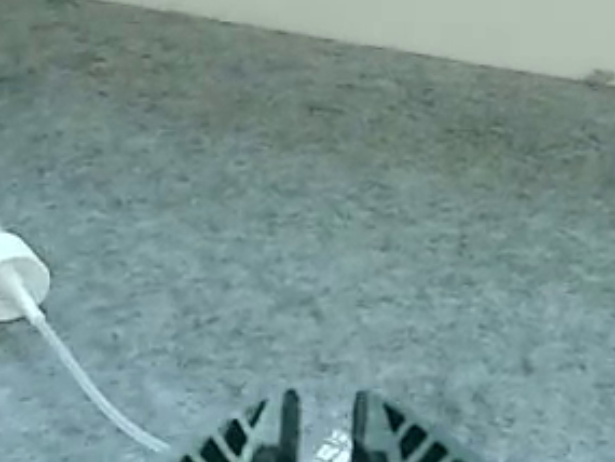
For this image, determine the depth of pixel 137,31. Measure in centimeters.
45.9 centimeters
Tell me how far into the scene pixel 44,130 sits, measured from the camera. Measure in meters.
0.388 meters
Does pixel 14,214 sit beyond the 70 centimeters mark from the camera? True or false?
false
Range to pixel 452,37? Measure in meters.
0.451 meters
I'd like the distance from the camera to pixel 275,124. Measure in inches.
15.7 inches
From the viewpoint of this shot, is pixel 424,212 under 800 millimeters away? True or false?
true
